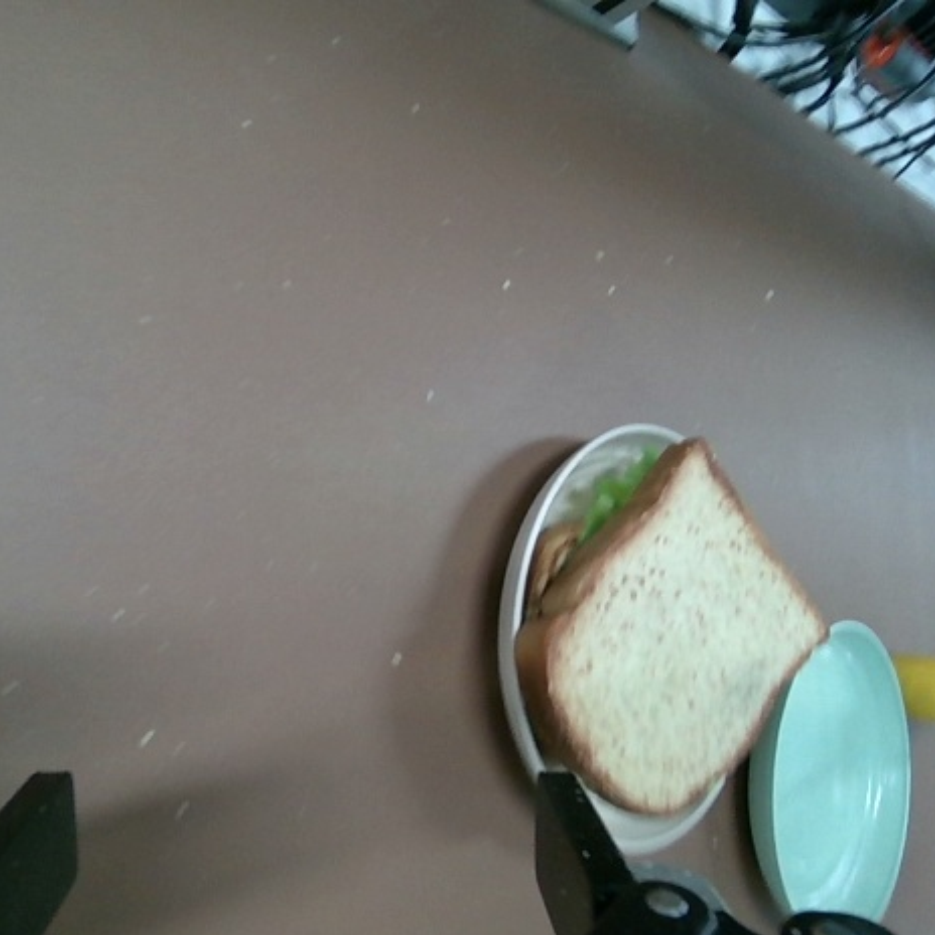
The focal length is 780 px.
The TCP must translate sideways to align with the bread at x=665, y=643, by 14 cm right.
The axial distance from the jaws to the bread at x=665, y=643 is 17 cm.
